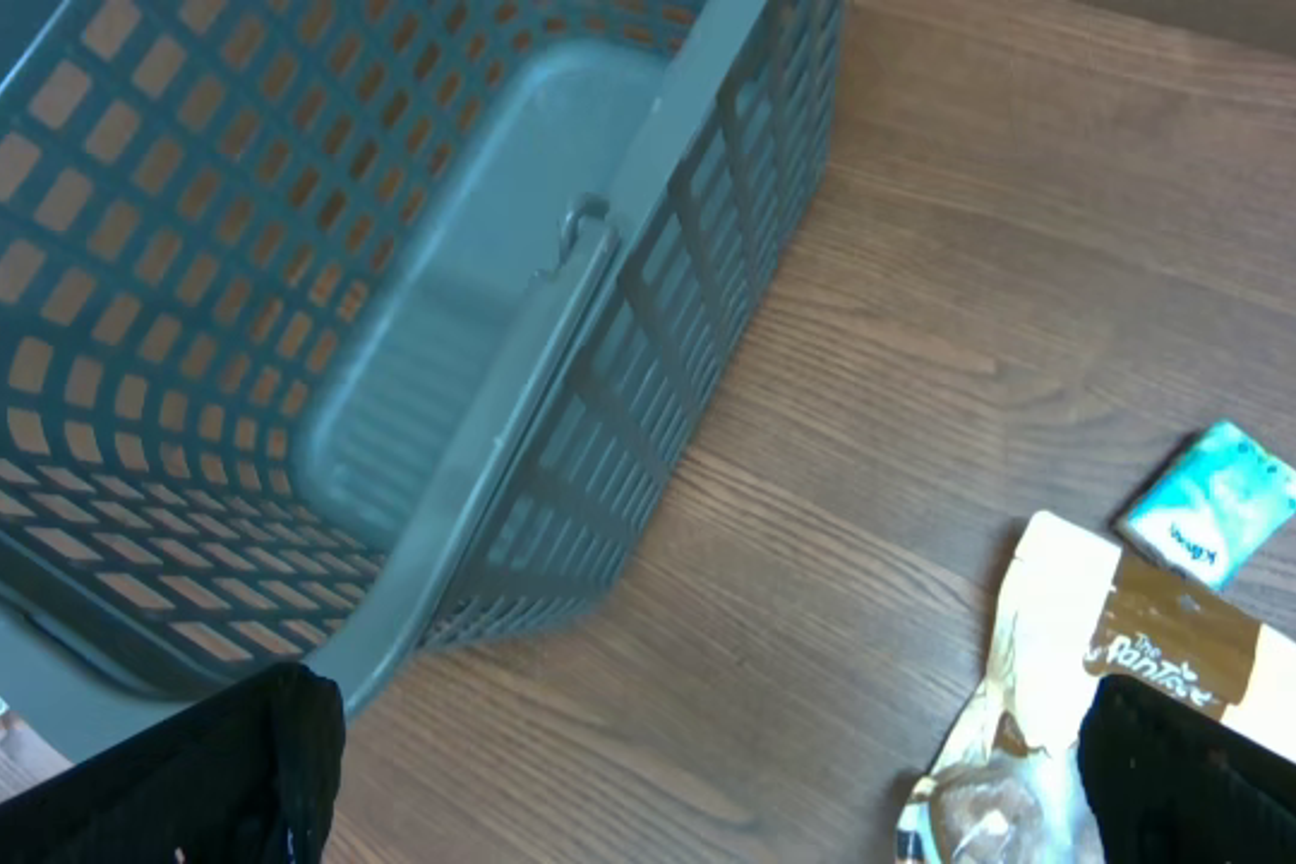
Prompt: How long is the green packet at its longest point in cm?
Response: 7.7 cm.

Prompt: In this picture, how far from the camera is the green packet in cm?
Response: 37.8 cm.

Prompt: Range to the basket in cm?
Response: 46.8 cm.

